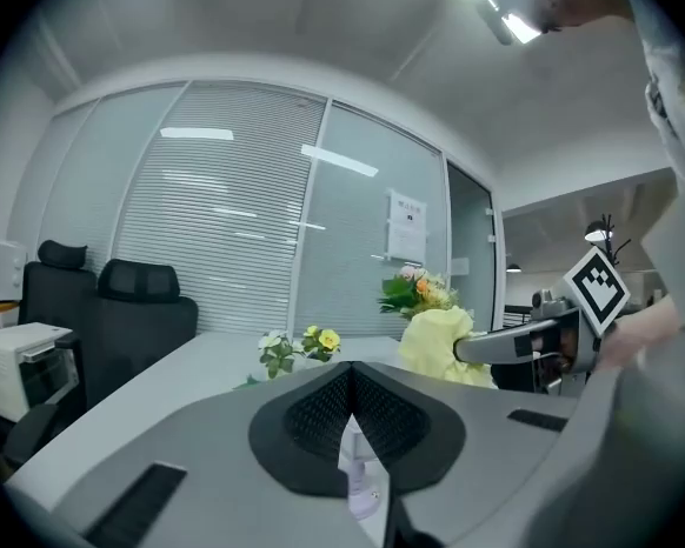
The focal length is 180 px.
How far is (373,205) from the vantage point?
3.603 ft

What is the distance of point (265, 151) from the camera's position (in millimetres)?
892

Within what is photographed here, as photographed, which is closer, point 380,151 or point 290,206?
point 290,206

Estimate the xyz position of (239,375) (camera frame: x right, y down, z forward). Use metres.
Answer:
(-0.288, 0.282, 0.418)

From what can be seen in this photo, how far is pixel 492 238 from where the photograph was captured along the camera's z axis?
5.470 ft

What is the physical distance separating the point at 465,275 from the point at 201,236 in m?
2.148

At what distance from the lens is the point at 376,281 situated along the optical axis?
1.074 meters

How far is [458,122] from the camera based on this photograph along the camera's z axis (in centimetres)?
158.0

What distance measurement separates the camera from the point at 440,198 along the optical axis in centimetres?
132.7

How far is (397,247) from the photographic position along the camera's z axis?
1.133 m

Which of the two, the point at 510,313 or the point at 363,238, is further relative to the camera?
the point at 510,313

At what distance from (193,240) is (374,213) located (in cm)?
105.2

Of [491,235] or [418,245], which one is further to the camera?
[491,235]

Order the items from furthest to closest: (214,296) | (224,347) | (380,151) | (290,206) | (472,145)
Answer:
1. (472,145)
2. (380,151)
3. (290,206)
4. (214,296)
5. (224,347)

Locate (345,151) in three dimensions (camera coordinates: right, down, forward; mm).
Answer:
(13, -834, 1060)

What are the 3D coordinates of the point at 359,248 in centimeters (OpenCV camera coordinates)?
(10.2, -15.2, 104.9)

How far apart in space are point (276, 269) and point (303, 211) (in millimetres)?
356

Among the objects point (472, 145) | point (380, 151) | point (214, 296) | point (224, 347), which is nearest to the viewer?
point (224, 347)

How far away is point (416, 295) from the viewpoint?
0.413m

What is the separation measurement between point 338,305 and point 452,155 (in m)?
1.854

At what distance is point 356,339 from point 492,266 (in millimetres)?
1837

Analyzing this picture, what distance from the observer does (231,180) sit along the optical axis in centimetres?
82.6

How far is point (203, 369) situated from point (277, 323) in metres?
0.478
